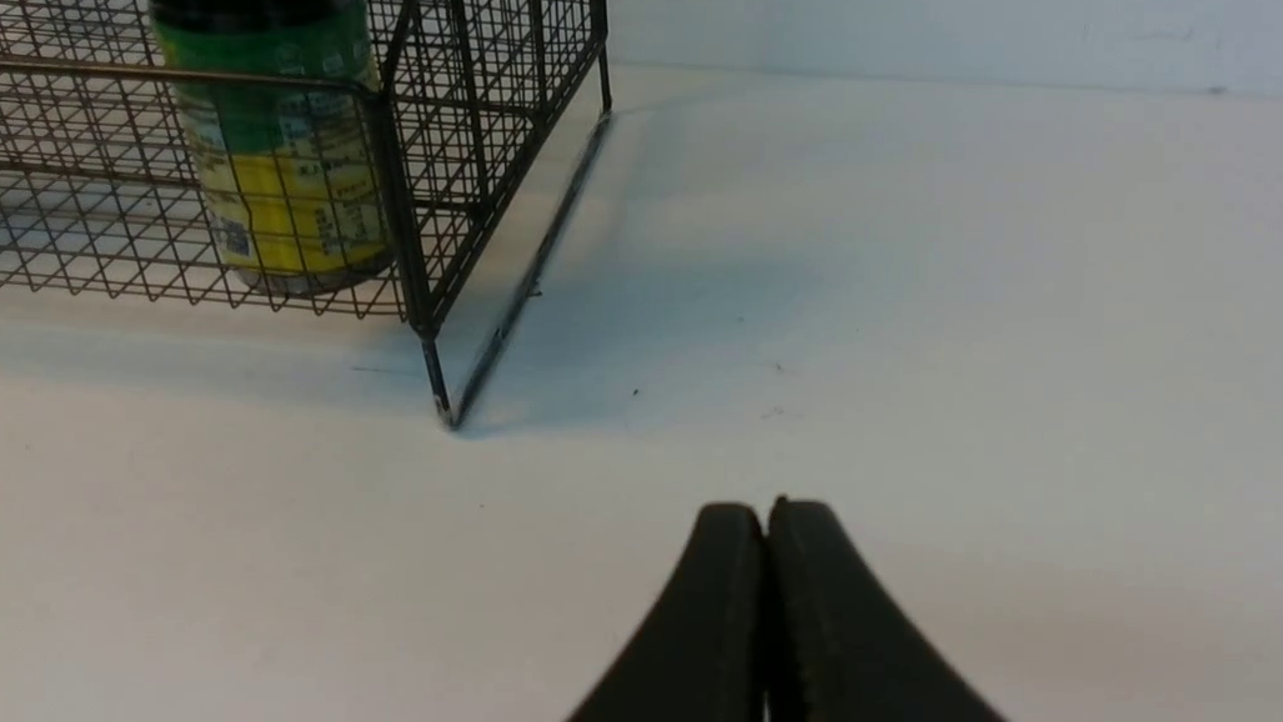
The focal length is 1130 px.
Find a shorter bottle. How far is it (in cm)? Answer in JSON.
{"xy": [272, 111], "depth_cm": 31.5}
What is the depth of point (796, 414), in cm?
37.4
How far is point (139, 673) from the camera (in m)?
0.293
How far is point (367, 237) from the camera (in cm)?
34.8
